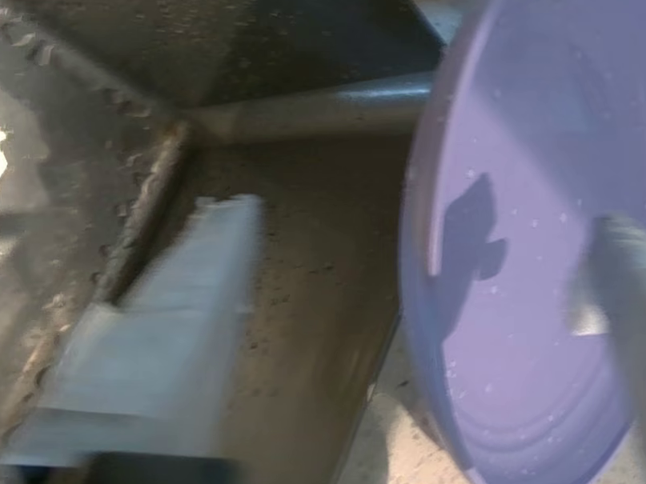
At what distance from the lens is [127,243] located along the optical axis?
1.125 feet

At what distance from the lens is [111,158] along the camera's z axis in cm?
33.7

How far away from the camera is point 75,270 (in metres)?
0.33

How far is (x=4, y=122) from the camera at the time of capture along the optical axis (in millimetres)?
299

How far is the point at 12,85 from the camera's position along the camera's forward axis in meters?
0.30

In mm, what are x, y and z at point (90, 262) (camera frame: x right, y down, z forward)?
(-143, 13, 334)

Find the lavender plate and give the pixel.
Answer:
(550, 266)

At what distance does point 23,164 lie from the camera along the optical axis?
30.6 centimetres

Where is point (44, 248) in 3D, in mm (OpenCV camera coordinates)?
(-161, 4, 316)

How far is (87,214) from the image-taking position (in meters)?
0.33

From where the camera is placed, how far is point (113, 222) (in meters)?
0.34
